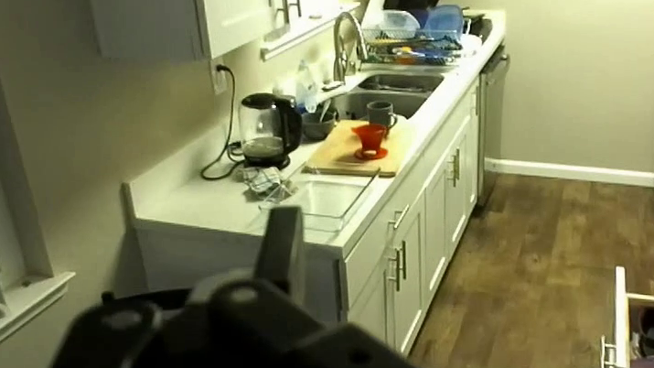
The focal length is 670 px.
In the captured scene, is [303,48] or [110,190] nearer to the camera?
[110,190]

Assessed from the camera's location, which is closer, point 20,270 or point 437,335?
point 20,270

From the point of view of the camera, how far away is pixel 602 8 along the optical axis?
12.453ft

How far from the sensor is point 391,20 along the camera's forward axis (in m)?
3.361

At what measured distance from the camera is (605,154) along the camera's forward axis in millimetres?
4175

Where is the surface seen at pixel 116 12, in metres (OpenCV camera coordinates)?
(-0.523, -0.429, 1.701)

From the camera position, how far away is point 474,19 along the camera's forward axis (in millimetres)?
3973

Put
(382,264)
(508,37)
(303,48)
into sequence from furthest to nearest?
(508,37)
(303,48)
(382,264)

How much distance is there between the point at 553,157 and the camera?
14.174 ft

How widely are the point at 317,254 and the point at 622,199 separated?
2.961 metres

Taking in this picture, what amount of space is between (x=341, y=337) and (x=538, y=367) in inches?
114.17

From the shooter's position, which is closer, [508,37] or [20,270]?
[20,270]

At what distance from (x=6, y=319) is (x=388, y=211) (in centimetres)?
111.5

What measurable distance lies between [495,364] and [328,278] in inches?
50.54

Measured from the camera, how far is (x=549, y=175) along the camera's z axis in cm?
436.7

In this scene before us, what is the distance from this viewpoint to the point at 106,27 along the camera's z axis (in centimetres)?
172.9

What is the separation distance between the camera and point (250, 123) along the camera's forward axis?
2414 mm

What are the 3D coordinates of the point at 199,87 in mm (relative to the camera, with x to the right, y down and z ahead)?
(-411, -315, 2205)

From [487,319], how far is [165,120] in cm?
181.1

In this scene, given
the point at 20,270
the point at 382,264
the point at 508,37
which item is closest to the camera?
the point at 20,270

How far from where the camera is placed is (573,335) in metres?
2.930

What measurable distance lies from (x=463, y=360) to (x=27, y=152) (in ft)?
6.412

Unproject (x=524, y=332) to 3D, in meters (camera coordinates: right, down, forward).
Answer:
(0.888, 0.667, 2.983)
